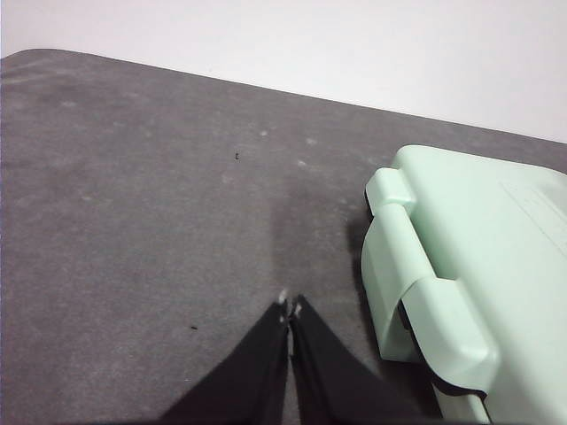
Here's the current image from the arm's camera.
**Question:** the camera and the point at x=37, y=358 less than 50 cm apart? (Y/N)
**Answer:** Y

**Question:** the camera and the point at x=371, y=13 less than 90 cm apart? (Y/N)
**Answer:** Y

**Question:** the camera and the point at x=223, y=231 less than 20 cm apart? (Y/N)
**Answer:** N

**Question:** the camera and the point at x=87, y=50 less than 140 cm apart? (Y/N)
**Answer:** Y

**Question:** the camera and the point at x=515, y=282 less than 40 cm apart? (Y/N)
**Answer:** Y

**Question:** the camera and the point at x=252, y=260 less than 42 cm apart? (Y/N)
**Answer:** Y

**Question:** How far off is the point at x=399, y=206 from whoever took this picture?
**Answer:** about 27.7 cm

**Question:** Measure how far the point at x=37, y=358 and the point at x=399, y=206 are from each other.
**Answer:** about 23.4 cm

